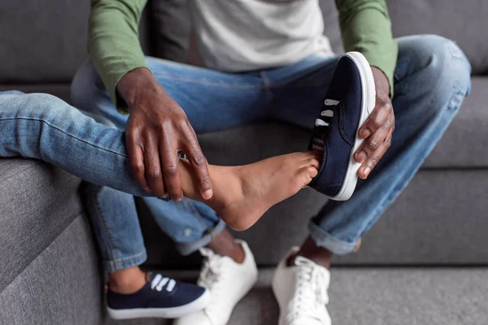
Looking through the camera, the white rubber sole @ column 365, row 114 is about 38.8 in away.
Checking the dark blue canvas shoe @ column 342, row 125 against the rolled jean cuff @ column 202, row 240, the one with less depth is the dark blue canvas shoe.
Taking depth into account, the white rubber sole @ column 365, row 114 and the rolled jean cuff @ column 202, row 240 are 16.7 in apart.
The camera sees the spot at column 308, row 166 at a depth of 39.2 in.
